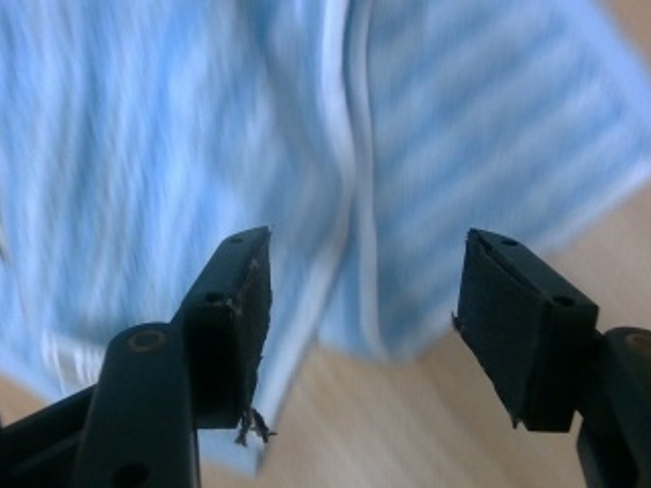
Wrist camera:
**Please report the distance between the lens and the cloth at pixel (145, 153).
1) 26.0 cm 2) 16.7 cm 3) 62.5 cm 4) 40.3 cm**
2) 16.7 cm

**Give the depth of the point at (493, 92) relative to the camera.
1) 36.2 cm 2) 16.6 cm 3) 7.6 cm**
2) 16.6 cm

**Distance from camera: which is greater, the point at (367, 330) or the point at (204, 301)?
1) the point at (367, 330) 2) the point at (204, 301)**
1) the point at (367, 330)

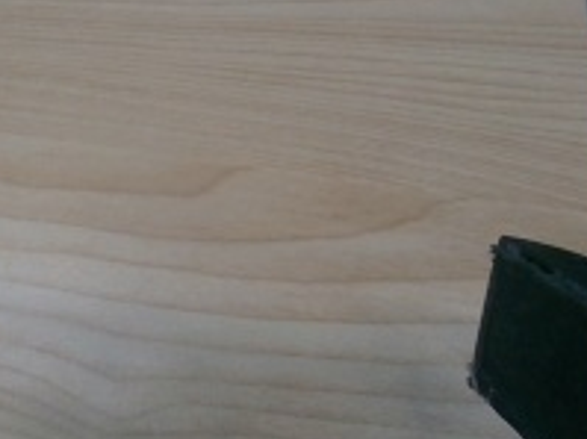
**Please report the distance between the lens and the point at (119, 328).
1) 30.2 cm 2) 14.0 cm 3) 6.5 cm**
2) 14.0 cm

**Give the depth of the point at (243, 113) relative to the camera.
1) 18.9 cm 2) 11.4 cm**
1) 18.9 cm

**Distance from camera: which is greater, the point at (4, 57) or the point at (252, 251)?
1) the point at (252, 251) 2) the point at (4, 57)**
2) the point at (4, 57)

